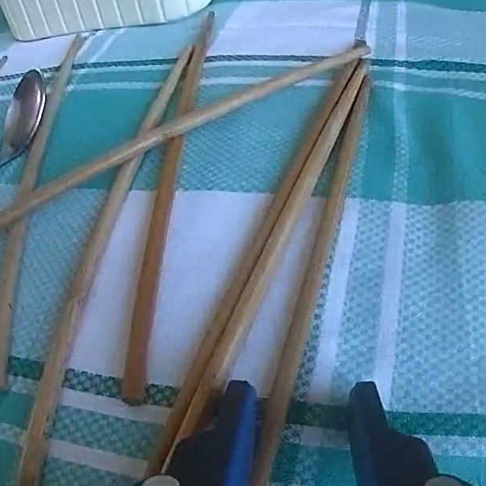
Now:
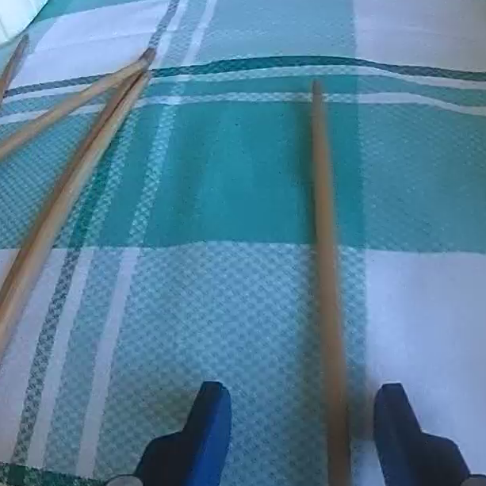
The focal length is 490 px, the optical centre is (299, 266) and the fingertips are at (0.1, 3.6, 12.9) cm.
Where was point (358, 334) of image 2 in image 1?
out of view
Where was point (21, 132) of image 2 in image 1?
[243, 91]
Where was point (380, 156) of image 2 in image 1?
out of view
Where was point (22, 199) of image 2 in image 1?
[260, 151]
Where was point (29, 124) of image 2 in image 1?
[250, 86]
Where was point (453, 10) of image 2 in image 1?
out of view
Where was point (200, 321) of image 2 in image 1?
[479, 266]
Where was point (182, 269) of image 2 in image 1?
[453, 222]
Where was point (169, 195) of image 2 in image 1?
[422, 162]
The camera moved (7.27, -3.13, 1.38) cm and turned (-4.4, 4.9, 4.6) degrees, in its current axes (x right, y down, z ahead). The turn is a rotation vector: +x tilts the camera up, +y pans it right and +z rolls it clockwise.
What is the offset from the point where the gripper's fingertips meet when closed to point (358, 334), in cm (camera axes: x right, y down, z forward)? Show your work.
In image 1: out of view, so can't triangulate
Depth by eye ~ 13.5 cm
Right of the camera = (x - centre x) * depth / focal length = (358 - 299) * 13.5 / 490 = 1.6 cm
Down from the camera = (y - centre y) * depth / focal length = (334 - 266) * 13.5 / 490 = 1.9 cm
From the fingertips = (right, down, depth) - fingertips = (1.6, 1.9, 13.5) - (0.1, 3.6, 12.9) = (1.5, -1.7, 0.6) cm
If I closed now, would that point be between the fingertips? maybe
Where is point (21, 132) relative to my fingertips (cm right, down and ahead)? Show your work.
In image 1: (243, 91)
Lens distortion: too large to triangulate
Depth by eye ~ 17.8 cm
Right of the camera ~ -11.8 cm
Down from the camera ~ -5.7 cm
From the fingertips = (right, down, depth) - fingertips = (-11.8, -5.7, 17.8) - (0.1, 3.6, 12.9) = (-11.9, -9.3, 4.9) cm
If I closed now, would that point be between the fingertips? no
